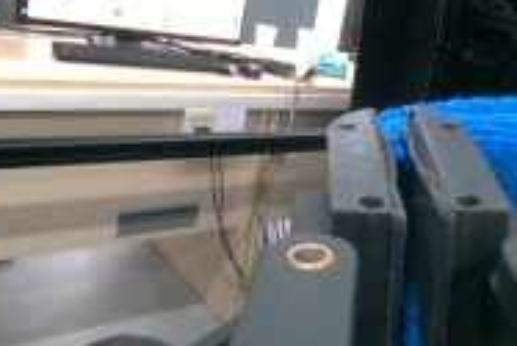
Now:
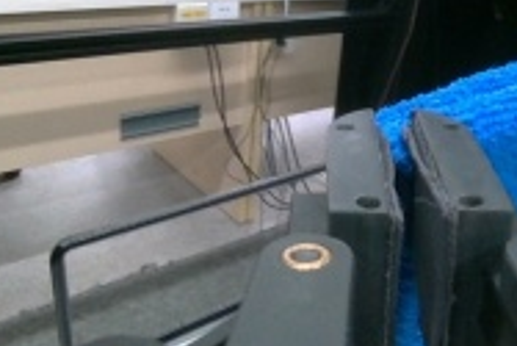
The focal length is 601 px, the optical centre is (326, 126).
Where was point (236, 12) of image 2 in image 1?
[242, 119]
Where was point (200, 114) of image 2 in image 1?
[198, 214]
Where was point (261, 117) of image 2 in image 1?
[257, 221]
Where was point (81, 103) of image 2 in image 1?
[83, 198]
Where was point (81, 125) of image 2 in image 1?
[80, 219]
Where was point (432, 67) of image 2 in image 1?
hidden
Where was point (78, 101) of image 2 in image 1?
[80, 195]
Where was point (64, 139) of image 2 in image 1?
[62, 232]
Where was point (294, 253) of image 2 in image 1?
on the gripper
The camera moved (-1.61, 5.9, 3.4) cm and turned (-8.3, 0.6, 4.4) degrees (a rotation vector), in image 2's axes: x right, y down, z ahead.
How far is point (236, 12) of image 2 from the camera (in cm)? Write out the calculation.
Same point in image 1: (242, 119)
Lens distortion: small
With the camera's turn undone = (242, 119) rotated by (8.3, -0.6, -4.4) degrees = (231, 38)
Parallax in y = 38 − 12 = 26 px
Pixels from centre = 38 − 126 = -88 px
Depth = (focal length × move down − pixels from centre × move ahead) ÷ parallax = (601 × 5.9 − (-88) × 3.4) ÷ 26 = (3545.9 − (-299.2)) ÷ 26 = 3845.1 ÷ 26 = 147.9 cm
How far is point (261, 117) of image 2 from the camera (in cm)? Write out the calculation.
Same point in image 1: (257, 221)
Lens distortion: small
With the camera's turn undone = (257, 221) rotated by (8.3, -0.6, -4.4) degrees = (256, 138)
Parallax in y = 138 − 117 = 21 px
Pixels from centre = 138 − 126 = 12 px
Depth = (focal length × move down − pixels from centre × move ahead) ÷ parallax = (601 × 5.9 − 12 × 3.4) ÷ 21 = (3545.9 − 40.8) ÷ 21 = 3505.1 ÷ 21 = 166.9 cm
